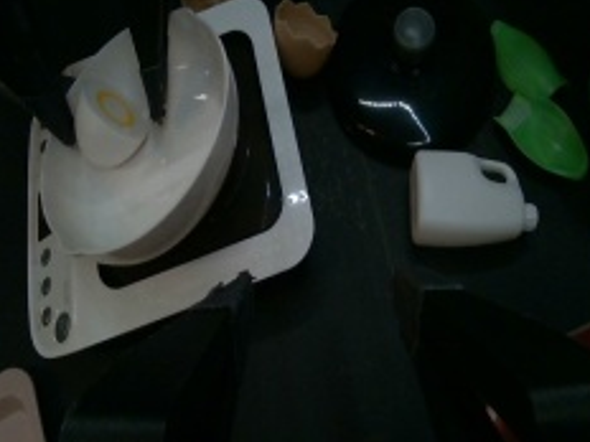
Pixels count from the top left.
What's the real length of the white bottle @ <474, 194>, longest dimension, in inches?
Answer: 2.6
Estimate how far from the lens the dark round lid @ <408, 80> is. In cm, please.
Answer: 27.8
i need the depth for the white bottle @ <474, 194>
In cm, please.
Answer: 24.2
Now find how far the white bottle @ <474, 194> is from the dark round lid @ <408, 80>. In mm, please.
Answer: 79
